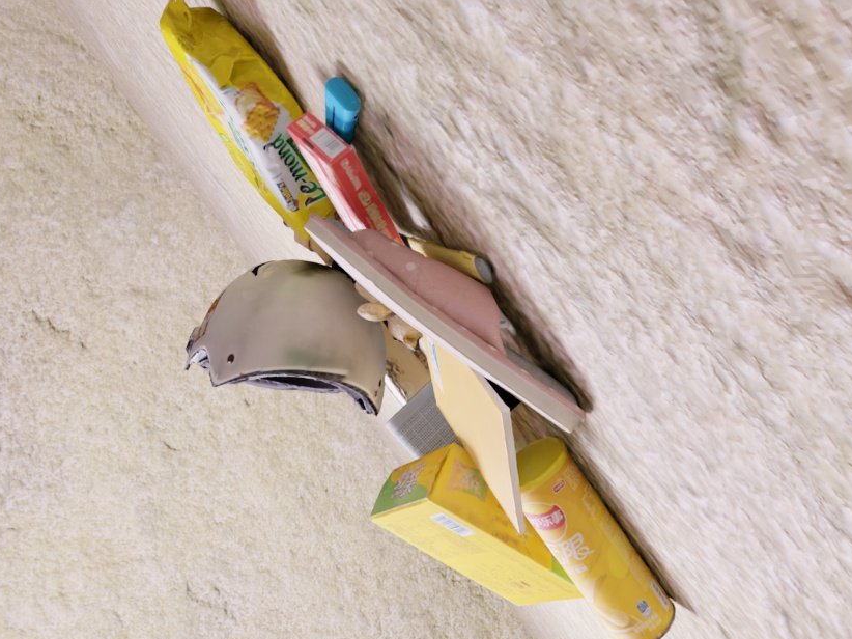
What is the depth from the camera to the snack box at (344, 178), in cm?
82.5
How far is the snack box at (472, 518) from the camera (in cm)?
101.3
